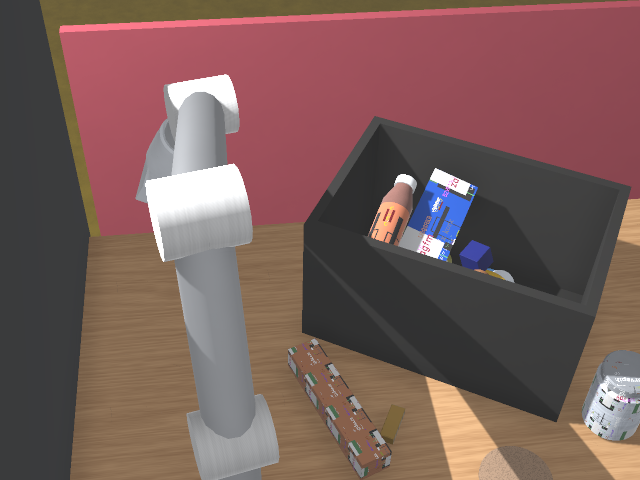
Question: What width must the gripper clear to close on the bottle at pixel (394, 211)? Answer in metres.
Answer: Approximately 0.04 m.

